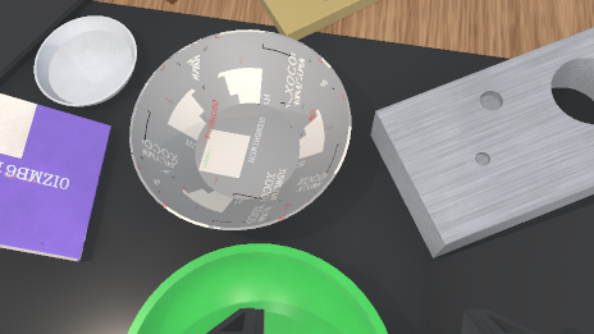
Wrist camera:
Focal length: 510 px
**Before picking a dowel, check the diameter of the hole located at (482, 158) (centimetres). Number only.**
0.8

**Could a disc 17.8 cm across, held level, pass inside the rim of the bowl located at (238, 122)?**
no

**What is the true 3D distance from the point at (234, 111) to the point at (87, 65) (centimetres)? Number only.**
10.7

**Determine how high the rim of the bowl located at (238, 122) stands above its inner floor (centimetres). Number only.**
3.4

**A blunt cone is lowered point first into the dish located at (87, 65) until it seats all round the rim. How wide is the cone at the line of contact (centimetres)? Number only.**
6.6

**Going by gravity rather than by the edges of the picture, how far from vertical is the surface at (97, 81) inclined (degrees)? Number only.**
90

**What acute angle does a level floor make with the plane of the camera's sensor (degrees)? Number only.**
23

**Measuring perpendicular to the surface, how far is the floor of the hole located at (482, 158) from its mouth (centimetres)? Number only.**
0.3

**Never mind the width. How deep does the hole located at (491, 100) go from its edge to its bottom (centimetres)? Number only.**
0.5

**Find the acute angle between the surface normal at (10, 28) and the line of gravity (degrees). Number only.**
0

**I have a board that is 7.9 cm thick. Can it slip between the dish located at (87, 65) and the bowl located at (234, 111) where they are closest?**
no

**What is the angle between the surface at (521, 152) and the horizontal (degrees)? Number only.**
0

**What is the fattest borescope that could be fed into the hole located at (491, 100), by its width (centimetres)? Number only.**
1.2

